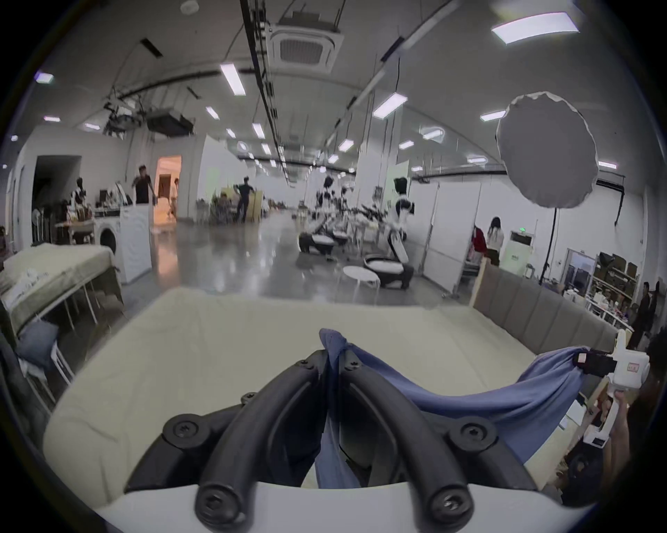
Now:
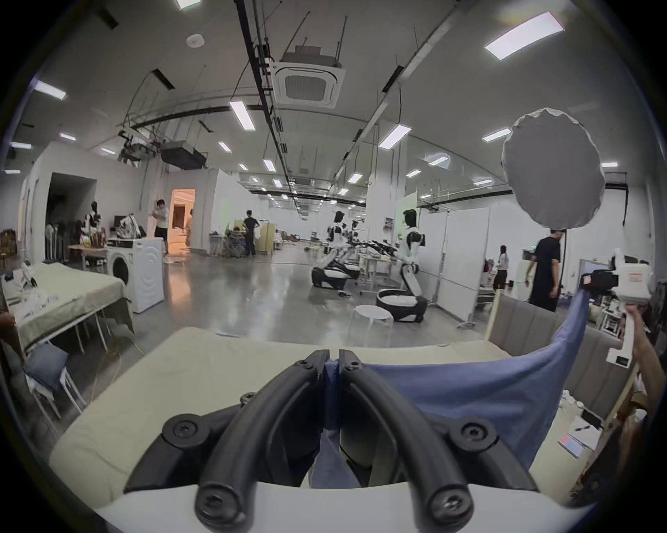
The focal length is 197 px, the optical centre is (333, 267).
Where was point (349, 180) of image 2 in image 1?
[340, 148]
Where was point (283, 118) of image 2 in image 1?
[275, 83]
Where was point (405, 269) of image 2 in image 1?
[393, 236]
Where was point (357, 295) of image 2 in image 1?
[344, 261]
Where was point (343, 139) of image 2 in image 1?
[336, 105]
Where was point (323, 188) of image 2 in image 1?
[312, 155]
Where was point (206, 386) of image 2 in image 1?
[196, 341]
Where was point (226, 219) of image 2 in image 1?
[213, 186]
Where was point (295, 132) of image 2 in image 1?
[286, 97]
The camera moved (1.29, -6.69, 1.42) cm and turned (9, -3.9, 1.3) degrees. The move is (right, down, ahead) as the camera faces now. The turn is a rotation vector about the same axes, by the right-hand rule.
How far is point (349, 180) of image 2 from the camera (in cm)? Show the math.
Same point in image 1: (340, 148)
Lens distortion: too large to triangulate
Estimated depth: about 729.6 cm
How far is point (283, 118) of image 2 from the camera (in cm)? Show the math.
Same point in image 1: (275, 83)
Lens distortion: too large to triangulate
Estimated depth: about 557.2 cm
